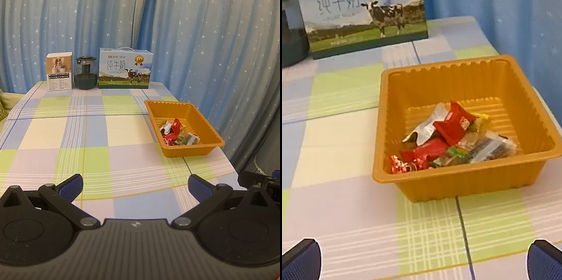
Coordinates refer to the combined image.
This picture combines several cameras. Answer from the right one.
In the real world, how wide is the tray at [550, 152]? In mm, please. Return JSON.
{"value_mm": 218}
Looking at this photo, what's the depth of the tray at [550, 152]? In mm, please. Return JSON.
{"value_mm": 410}
